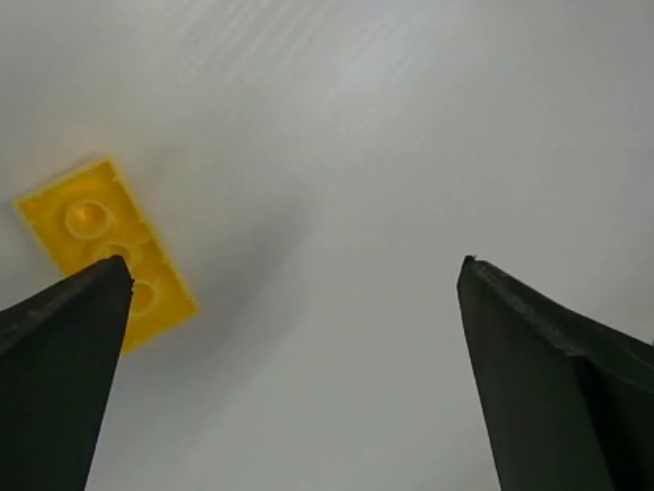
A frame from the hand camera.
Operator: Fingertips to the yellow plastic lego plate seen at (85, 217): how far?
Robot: 0.076 m
